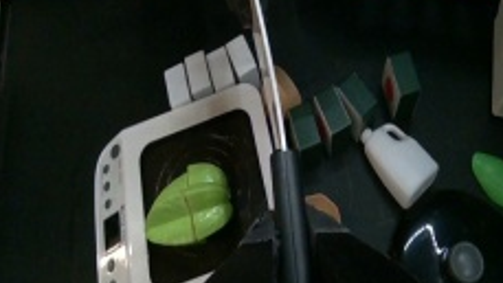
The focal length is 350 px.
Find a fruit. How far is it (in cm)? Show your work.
Position in the image: (189, 202)
Endpoints: (166, 187), (212, 233)
Size in pixels = √((212 − 166)² + (233 − 187)²) = 65 px
Real size ≈ 5.0 cm
Depth = focal length × real size ÷ size in pixels = 350 × 5.0 ÷ 65 = 26.9 cm
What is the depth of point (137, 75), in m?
0.418
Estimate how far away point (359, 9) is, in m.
0.404
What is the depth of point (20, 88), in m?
0.436
